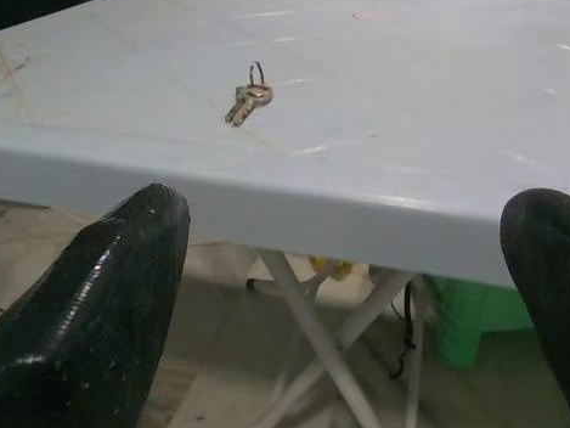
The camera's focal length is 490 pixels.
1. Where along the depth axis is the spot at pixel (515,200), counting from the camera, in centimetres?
9.8 centimetres.
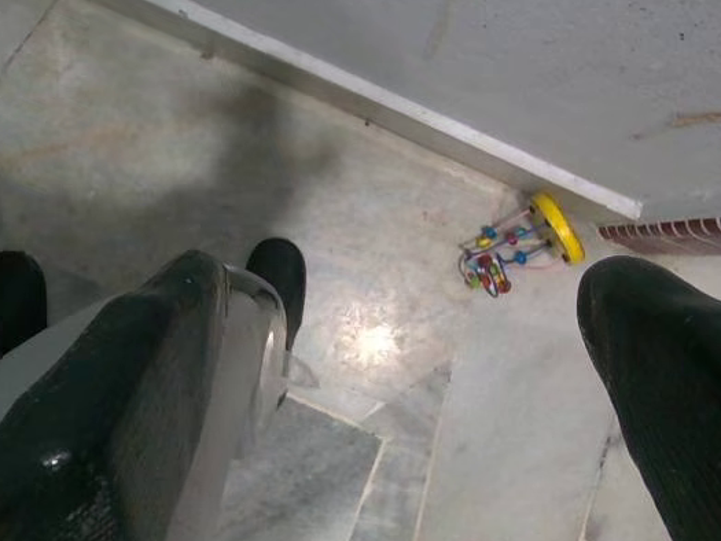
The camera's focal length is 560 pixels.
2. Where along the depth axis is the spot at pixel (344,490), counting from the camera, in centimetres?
65.7 centimetres.
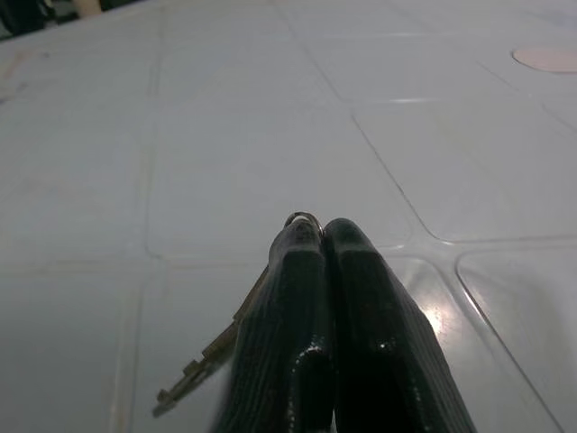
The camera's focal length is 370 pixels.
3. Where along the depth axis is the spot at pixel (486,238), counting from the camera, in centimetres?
13.7 centimetres.
